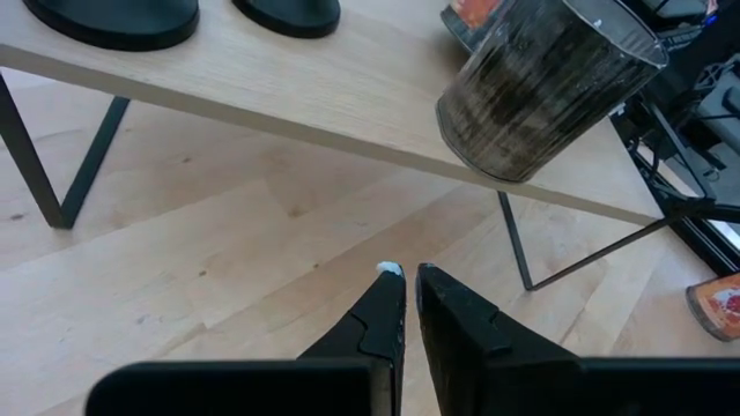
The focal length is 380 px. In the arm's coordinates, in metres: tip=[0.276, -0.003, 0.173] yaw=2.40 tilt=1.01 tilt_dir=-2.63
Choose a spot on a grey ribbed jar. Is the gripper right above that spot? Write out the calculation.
Grey ribbed jar: pixel (569, 53)
Where the gripper would land: (264, 378)
Error right in the image ~ 0.065 m
Error up in the image ~ 0.103 m
Image right, in the arm's axes = (cos(yaw), sin(yaw)) = (cos(2.40), sin(2.40)) = (-0.737, 0.675)
Image up, in the arm's axes = (-sin(yaw), cos(yaw)) = (-0.675, -0.737)
Move = error right * image right + error up * image up = 0.065 * (-0.737, 0.675) + 0.103 * (-0.675, -0.737) = (-0.117, -0.032) m
Target = tip + move = (0.276, -0.003) + (-0.117, -0.032) = (0.159, -0.035) m
Distance to move = sqrt((-0.117)**2 + (-0.032)**2) = 0.121 m
Lined up (within 0.02 m)? 0.121 >= 0.02, so no
